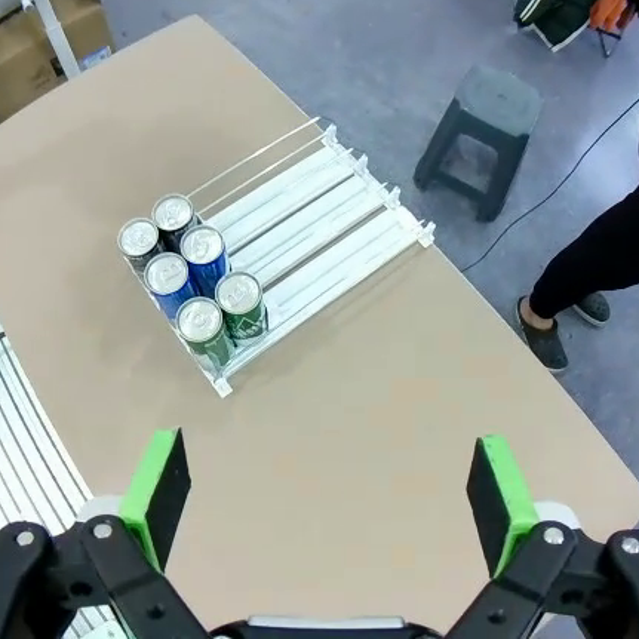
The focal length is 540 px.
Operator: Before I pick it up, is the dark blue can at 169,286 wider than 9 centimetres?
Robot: no
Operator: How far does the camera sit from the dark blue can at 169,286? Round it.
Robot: 59 centimetres
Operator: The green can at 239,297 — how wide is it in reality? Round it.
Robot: 5 centimetres
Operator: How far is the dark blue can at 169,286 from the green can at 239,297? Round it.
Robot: 8 centimetres
